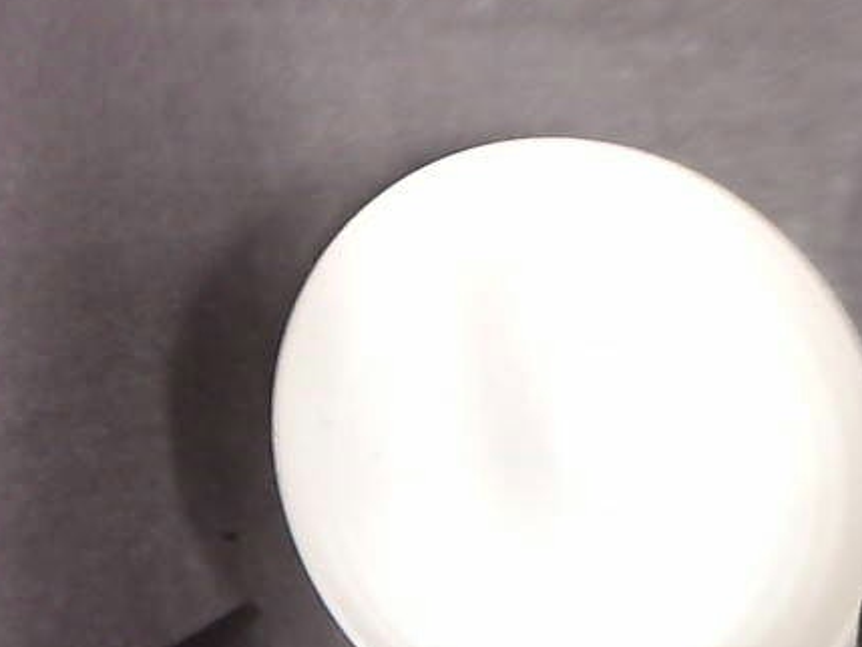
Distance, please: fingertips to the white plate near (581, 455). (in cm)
18.4 cm.
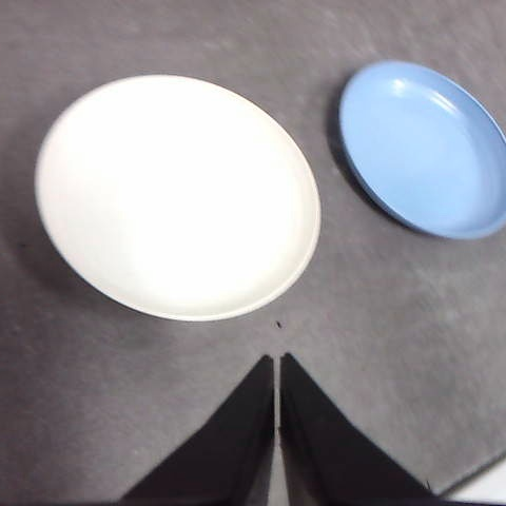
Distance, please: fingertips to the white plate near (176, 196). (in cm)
26.7 cm.
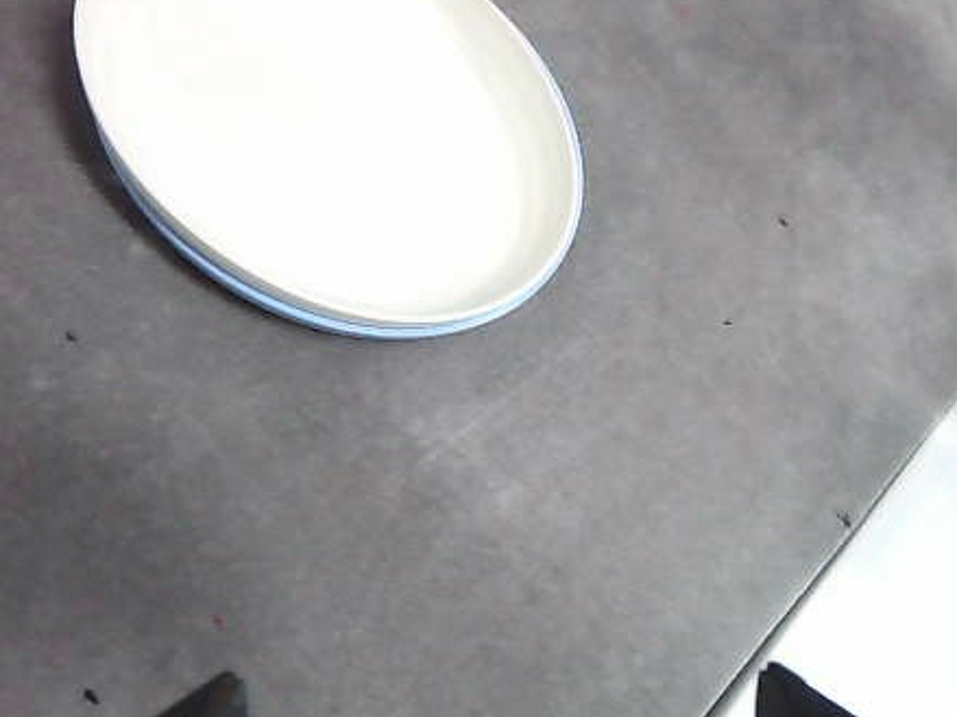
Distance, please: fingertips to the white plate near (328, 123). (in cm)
34.6 cm.
